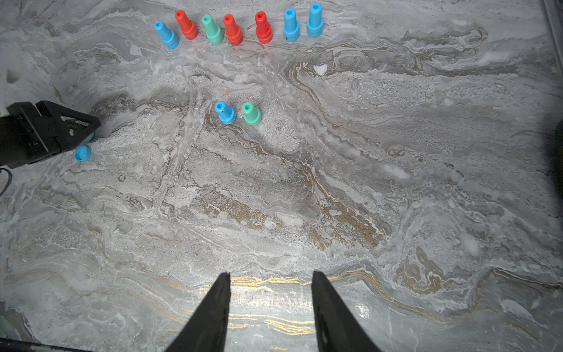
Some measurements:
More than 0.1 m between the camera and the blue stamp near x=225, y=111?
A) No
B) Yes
B) Yes
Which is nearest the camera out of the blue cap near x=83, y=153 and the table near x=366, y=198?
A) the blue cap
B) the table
B) the table
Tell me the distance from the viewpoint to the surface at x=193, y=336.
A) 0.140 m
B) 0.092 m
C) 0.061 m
C) 0.061 m
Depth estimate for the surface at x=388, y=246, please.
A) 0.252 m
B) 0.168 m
A) 0.252 m
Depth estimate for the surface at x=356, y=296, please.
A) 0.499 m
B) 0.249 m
B) 0.249 m
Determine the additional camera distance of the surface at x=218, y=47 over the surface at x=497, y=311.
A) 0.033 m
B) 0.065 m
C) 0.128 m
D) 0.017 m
C) 0.128 m
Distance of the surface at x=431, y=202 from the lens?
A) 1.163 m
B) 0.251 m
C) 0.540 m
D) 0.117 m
B) 0.251 m
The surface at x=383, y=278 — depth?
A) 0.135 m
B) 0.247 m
B) 0.247 m
